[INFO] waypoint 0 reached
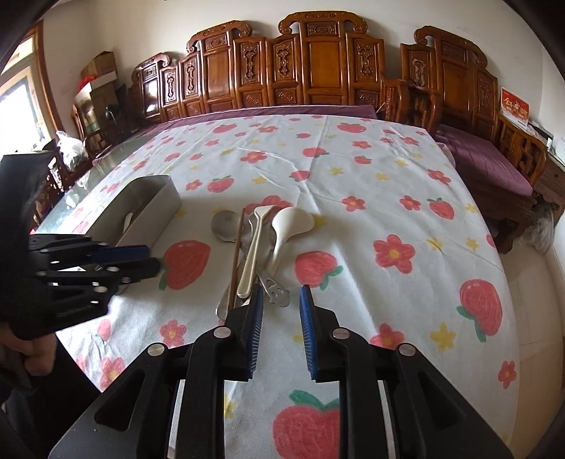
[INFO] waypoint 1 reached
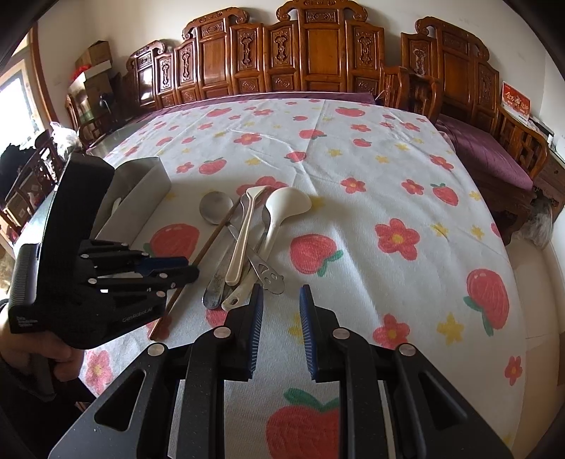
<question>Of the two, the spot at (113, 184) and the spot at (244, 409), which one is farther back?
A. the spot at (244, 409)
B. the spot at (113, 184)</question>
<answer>B. the spot at (113, 184)</answer>
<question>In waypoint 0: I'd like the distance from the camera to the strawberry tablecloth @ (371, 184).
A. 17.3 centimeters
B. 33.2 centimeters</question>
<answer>B. 33.2 centimeters</answer>
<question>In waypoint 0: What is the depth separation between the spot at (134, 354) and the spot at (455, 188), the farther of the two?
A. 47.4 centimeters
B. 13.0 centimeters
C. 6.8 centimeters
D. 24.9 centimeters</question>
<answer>B. 13.0 centimeters</answer>
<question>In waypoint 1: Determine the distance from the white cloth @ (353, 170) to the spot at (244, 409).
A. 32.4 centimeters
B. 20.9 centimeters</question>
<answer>A. 32.4 centimeters</answer>
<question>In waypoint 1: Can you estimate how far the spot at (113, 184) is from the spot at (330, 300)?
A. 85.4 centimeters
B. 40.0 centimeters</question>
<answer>B. 40.0 centimeters</answer>
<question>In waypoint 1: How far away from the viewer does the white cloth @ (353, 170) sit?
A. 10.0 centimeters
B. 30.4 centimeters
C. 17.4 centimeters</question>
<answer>B. 30.4 centimeters</answer>
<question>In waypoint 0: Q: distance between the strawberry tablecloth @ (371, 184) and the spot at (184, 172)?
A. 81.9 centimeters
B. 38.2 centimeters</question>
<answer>B. 38.2 centimeters</answer>
